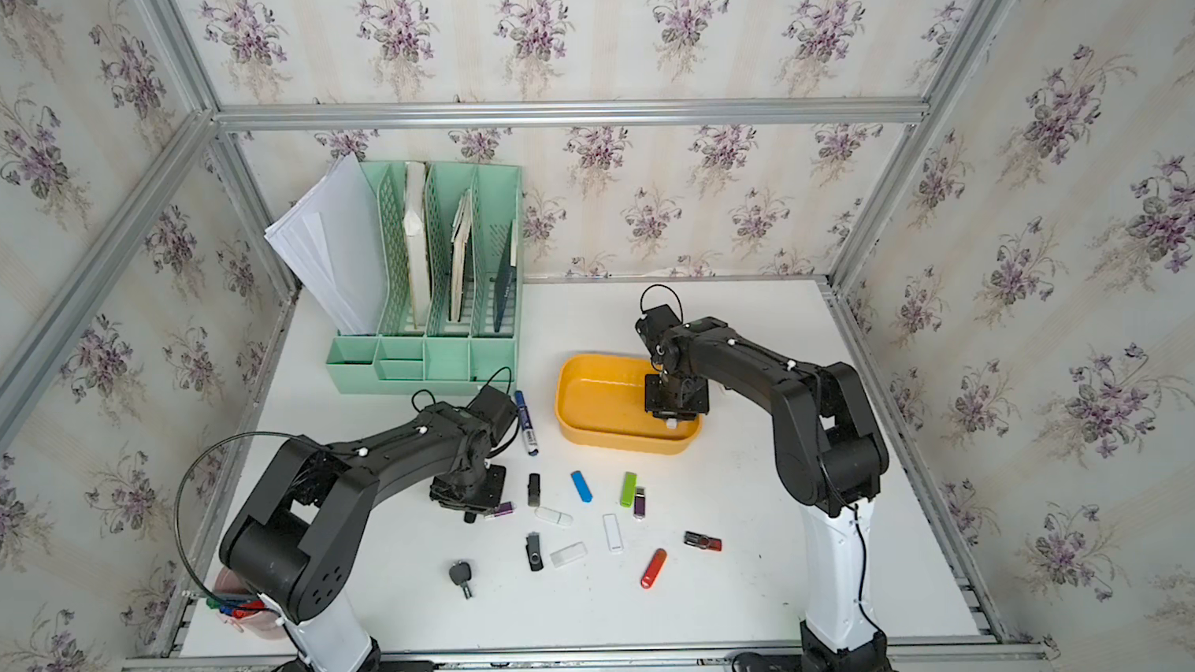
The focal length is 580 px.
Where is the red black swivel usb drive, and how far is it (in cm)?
(689, 538), 87.6 cm
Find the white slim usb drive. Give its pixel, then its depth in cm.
(615, 541), 87.3 cm
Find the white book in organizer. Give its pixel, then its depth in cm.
(418, 249), 98.0 cm
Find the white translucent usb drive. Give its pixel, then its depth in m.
(571, 551), 0.867 m
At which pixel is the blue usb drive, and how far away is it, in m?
(577, 477), 0.946 m
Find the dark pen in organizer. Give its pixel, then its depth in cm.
(497, 320), 112.2 cm
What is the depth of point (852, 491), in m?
0.590
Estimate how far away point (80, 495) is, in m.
0.721
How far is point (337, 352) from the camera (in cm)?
102.9
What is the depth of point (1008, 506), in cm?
85.1
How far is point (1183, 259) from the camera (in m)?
0.621
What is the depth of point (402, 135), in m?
1.022
